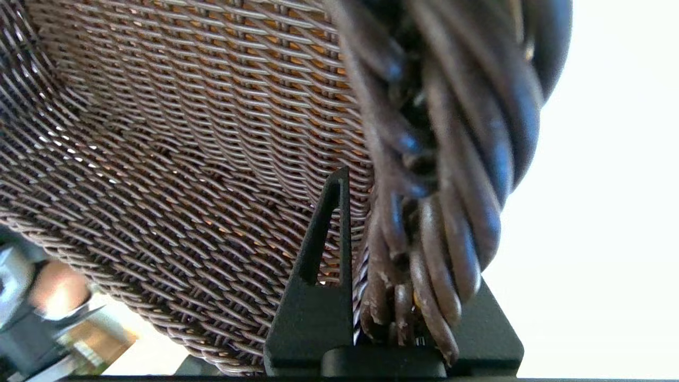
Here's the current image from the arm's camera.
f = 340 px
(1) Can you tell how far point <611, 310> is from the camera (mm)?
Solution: 307
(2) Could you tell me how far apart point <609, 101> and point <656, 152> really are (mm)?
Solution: 51
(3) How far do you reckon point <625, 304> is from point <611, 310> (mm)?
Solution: 12
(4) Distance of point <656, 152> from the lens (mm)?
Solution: 241
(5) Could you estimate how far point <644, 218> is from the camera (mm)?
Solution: 263
